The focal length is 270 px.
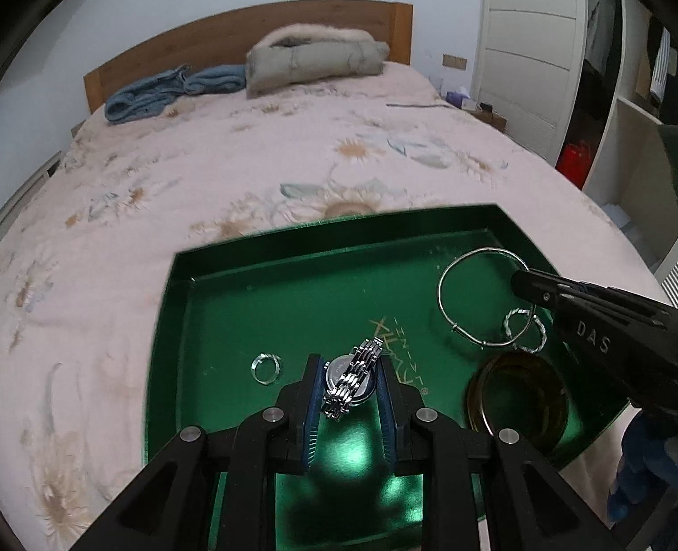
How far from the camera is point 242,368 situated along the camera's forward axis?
162 millimetres

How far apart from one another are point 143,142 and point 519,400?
3.305 ft

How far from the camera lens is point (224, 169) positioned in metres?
0.369

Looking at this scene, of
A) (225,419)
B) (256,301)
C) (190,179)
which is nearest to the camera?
(225,419)

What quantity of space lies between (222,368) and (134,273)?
0.157 m

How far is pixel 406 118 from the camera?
1.802ft

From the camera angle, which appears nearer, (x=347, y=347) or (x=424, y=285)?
(x=347, y=347)

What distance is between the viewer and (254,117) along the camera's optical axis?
600mm

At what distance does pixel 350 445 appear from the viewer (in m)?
0.128

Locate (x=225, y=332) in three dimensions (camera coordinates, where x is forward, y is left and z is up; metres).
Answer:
(0.181, 0.081, -0.040)

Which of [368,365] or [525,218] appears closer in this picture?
[368,365]

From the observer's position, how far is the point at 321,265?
0.222 m

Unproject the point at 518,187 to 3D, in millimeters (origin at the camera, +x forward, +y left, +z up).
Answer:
(335, -269, 138)

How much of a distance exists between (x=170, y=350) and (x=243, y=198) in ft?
0.658

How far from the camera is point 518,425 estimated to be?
125 millimetres

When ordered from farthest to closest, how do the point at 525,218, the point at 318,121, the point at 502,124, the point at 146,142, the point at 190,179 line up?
the point at 502,124, the point at 146,142, the point at 318,121, the point at 190,179, the point at 525,218

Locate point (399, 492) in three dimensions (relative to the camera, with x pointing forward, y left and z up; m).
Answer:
(0.107, -0.031, -0.113)

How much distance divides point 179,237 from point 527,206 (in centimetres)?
42.5

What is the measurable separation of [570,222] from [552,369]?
10.44 inches

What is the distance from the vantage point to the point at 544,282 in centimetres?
12.3

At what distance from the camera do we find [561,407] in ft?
0.378

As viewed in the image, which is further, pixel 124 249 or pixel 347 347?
pixel 124 249

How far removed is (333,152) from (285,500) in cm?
41.3
